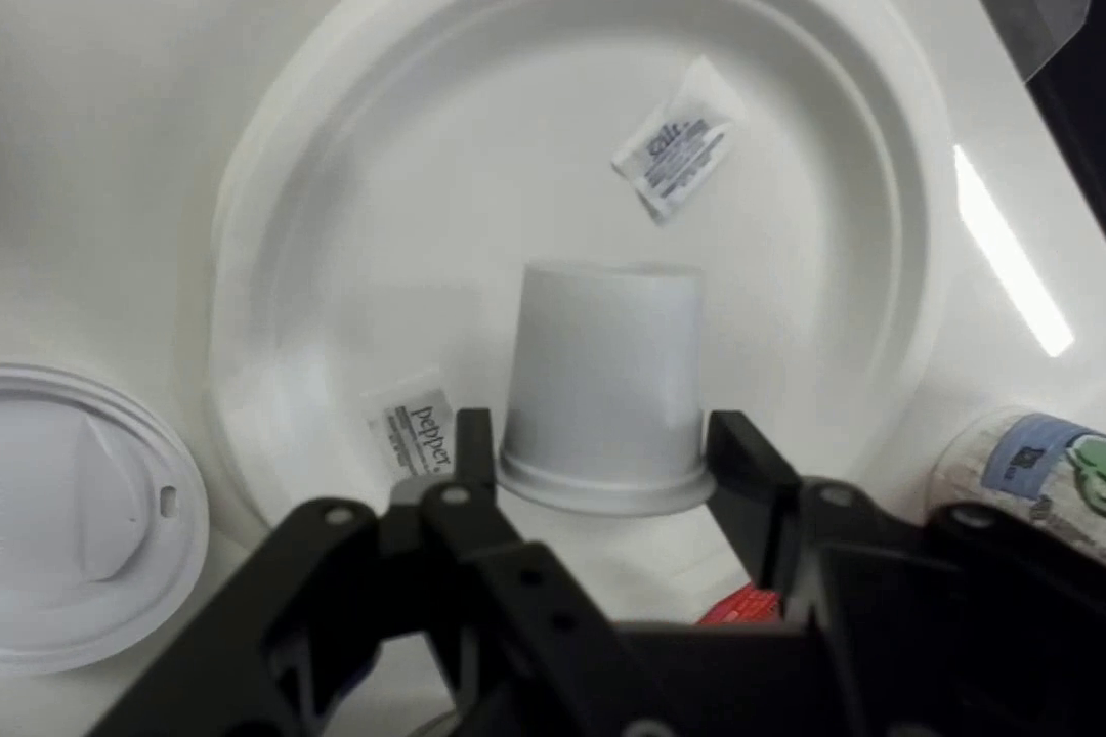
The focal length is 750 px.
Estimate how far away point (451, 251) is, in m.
0.214
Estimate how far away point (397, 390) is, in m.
0.229
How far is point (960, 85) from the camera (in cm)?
23.0
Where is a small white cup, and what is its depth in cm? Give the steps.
Location: (603, 413)
Endpoints: (605, 514), (613, 267)
Apparent size = sqrt((613 - 605)^2 + (514 - 267)^2) = 247 px
Physical size: about 5.1 cm
Depth = focal length * physical size / apparent size = 750 * 5.1 / 247 = 15.5 cm
